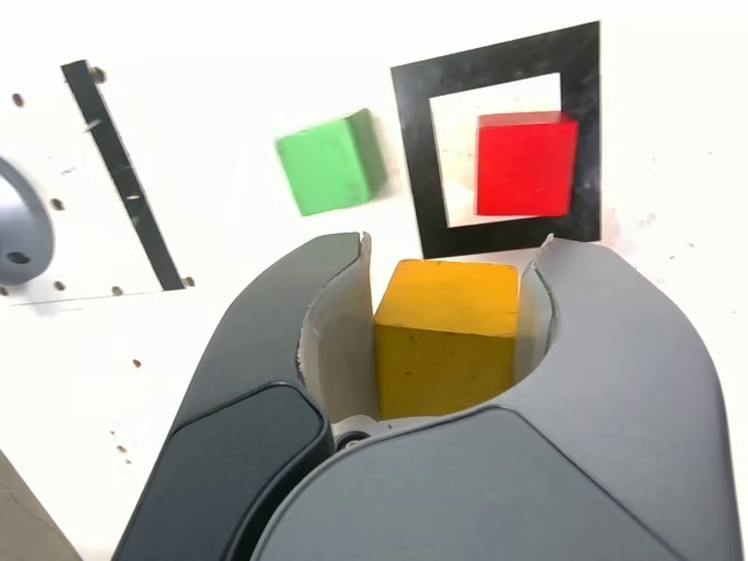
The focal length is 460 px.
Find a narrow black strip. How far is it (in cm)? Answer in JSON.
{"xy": [76, 73], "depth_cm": 26.5}
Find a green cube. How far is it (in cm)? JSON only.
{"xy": [331, 160], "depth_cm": 21.6}
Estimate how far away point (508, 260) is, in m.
0.263
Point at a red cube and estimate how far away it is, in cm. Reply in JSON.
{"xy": [526, 149], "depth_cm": 19.4}
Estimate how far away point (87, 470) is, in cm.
45.6
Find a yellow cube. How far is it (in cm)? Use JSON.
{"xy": [463, 347], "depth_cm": 11.4}
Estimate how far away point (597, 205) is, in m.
0.238
